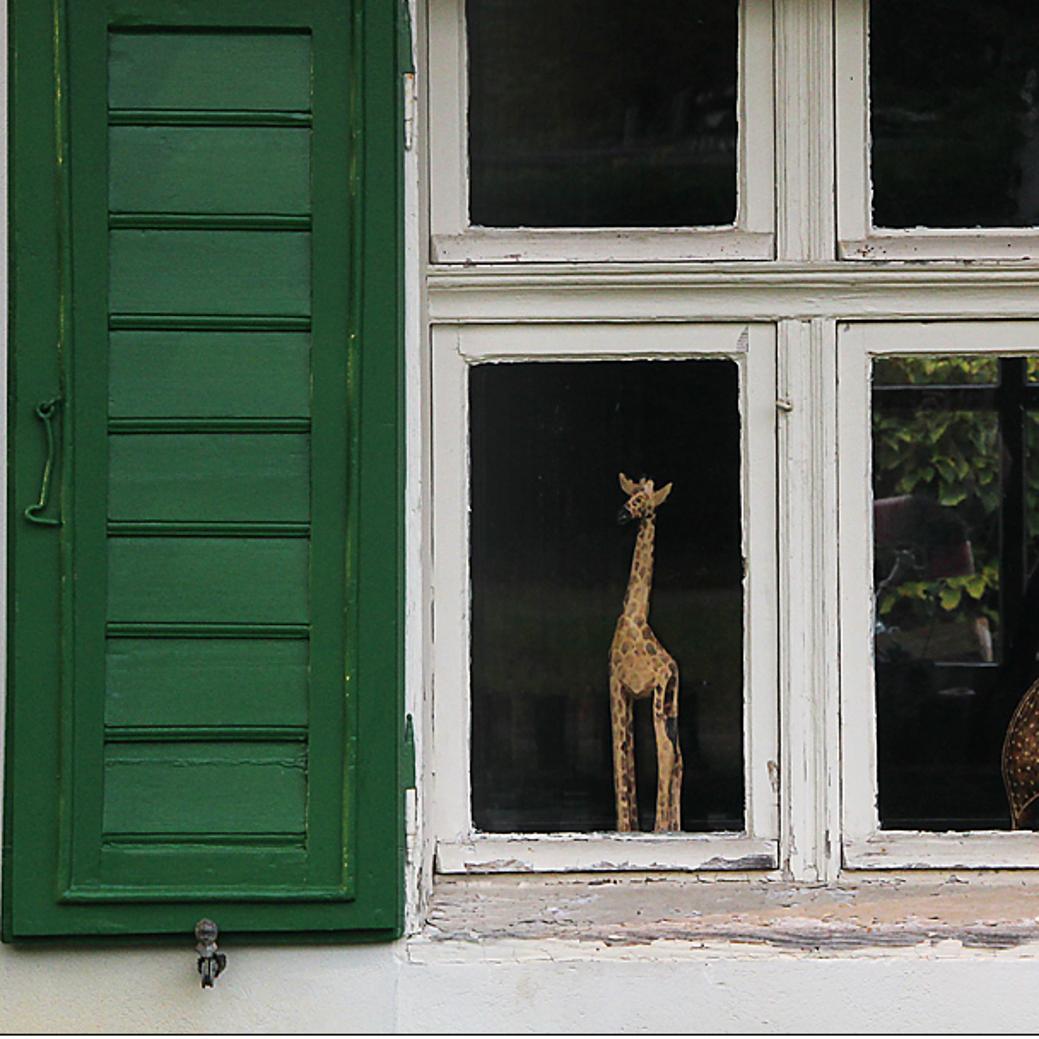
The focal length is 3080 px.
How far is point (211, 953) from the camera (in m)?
4.77
